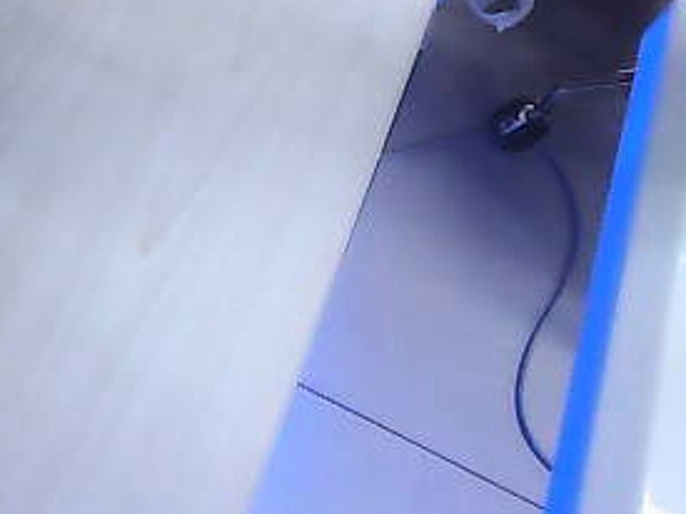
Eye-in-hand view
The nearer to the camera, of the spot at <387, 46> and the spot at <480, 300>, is the spot at <387, 46>.
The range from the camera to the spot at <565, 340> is 1.31 metres.
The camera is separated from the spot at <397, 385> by 1.21 metres.
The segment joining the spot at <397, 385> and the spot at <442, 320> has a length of 0.10 metres.
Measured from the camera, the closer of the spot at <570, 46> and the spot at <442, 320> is the spot at <442, 320>.
